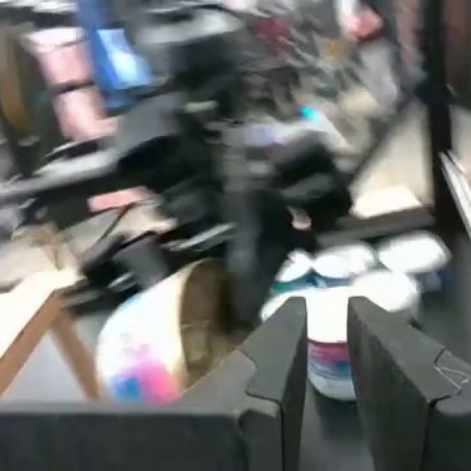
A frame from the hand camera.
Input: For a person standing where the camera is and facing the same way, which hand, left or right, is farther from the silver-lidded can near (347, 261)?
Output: left
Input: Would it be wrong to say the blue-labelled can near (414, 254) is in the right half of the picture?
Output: no
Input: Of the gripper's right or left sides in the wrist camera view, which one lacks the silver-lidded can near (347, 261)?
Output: left
